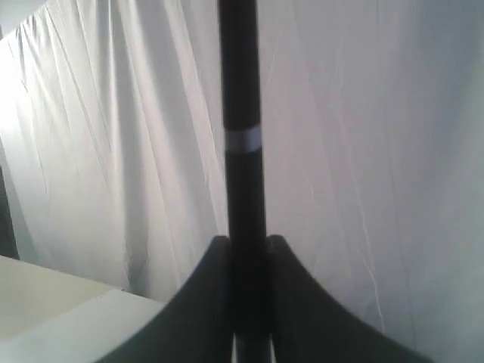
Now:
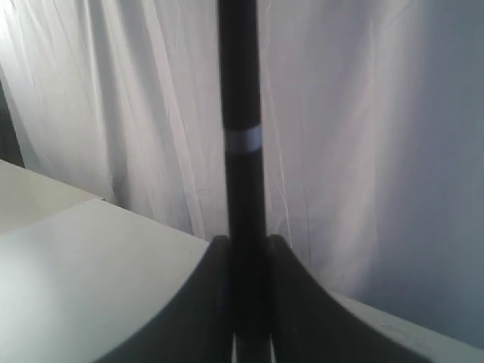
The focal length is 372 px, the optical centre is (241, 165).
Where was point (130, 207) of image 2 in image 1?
[151, 297]
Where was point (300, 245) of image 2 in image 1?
[399, 333]
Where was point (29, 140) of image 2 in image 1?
[27, 229]
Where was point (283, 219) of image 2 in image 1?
[372, 300]
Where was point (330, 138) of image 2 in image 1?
[440, 189]
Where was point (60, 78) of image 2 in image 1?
[74, 157]
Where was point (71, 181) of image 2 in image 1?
[74, 272]
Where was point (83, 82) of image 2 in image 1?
[101, 158]
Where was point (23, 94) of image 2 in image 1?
[26, 180]
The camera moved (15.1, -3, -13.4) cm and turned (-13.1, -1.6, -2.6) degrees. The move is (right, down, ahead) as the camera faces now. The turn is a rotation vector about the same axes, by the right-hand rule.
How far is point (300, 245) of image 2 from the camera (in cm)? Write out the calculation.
Same point in image 1: (399, 333)
Lens distortion: small
Without the rotation = (399, 333) rotated by (13.1, 1.6, 2.6) degrees = (394, 247)
Disparity in x = 394 - 300 = 94 px
Pixels from centre = 394 - 241 = 153 px
Depth = (focal length * move right - pixels from centre * move ahead) / disparity = (372 * 15.1 - 153 * (-13.4)) / 94 = (5617.2 - (-2050.2)) / 94 = 7667.4 / 94 = 81.6 cm
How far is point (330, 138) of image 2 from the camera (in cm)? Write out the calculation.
Same point in image 1: (440, 189)
Lens distortion: small
Without the rotation = (440, 189) rotated by (13.1, 1.6, 2.6) degrees = (456, 113)
Disparity in x = 456 - 330 = 126 px
Pixels from centre = 456 - 241 = 215 px
Depth = (focal length * move right - pixels from centre * move ahead) / disparity = (372 * 15.1 - 215 * (-13.4)) / 126 = (5617.2 - (-2881)) / 126 = 8498.2 / 126 = 67.4 cm
